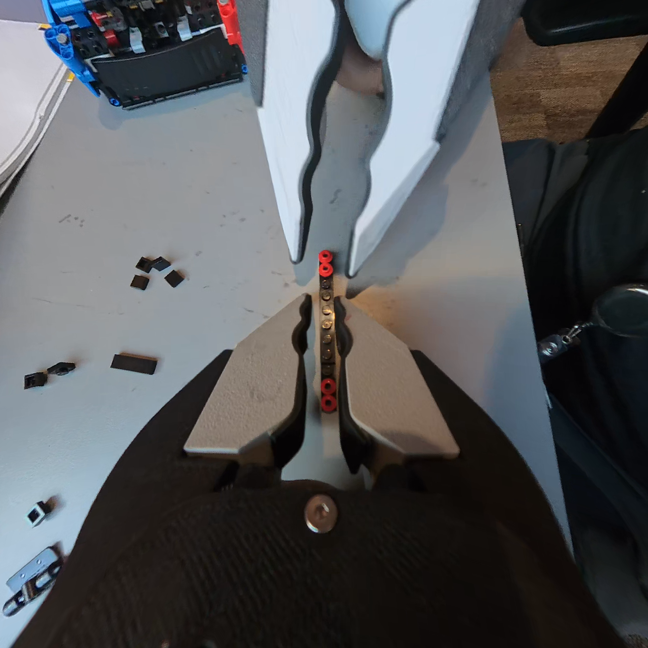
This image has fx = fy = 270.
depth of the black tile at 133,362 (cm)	15.1
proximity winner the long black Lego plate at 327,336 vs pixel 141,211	long black Lego plate at 327,336
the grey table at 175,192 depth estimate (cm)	17.8
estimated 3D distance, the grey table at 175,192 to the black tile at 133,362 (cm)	11.2
